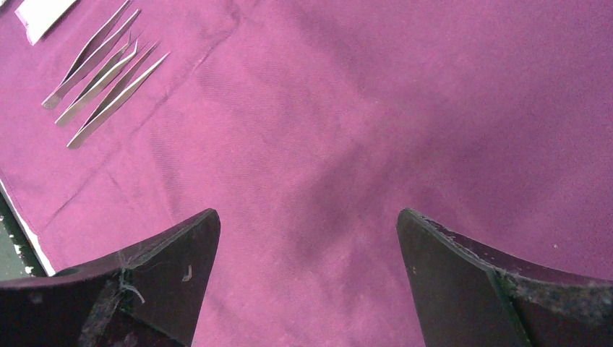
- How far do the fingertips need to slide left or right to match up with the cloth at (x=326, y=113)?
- 0.5 in right
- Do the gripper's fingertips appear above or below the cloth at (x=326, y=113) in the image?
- below
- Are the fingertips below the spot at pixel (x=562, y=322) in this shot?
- no
